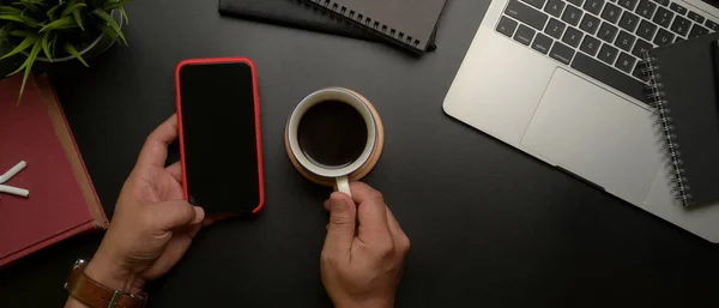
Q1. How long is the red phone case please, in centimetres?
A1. 15.3

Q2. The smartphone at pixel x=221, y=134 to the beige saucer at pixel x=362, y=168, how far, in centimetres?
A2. 13.8

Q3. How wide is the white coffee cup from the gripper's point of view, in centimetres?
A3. 8.1

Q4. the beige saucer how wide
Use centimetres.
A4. 8.8

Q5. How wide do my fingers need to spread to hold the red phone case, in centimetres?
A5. 8.0

